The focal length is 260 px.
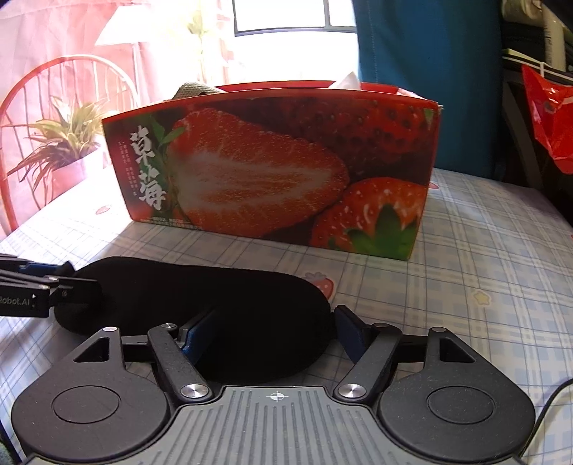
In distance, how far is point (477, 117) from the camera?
311mm

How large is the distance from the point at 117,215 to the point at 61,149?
31.9cm

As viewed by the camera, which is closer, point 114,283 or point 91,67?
point 114,283

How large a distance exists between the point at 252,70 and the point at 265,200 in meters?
1.950

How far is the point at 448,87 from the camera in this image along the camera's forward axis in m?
0.309

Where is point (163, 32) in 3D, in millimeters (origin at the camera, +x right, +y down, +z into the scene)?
(-316, -628, 527)

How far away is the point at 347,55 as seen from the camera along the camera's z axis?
1514 millimetres

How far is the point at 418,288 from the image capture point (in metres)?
0.181

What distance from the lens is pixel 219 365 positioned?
12.7cm

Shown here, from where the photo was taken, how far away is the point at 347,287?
0.622ft

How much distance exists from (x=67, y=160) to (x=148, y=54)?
0.365 metres

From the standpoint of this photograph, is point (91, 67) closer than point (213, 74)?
Yes

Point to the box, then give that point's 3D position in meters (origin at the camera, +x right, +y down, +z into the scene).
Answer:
(279,168), at (0.005, -0.061, 0.192)

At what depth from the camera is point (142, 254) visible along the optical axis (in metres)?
0.240

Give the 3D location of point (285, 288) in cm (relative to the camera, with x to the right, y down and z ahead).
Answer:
(0.8, 2.4, 17.2)

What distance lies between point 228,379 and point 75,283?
0.133 metres

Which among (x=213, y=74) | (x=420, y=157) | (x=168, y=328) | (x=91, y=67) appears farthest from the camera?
(x=213, y=74)

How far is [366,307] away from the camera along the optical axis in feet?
0.569
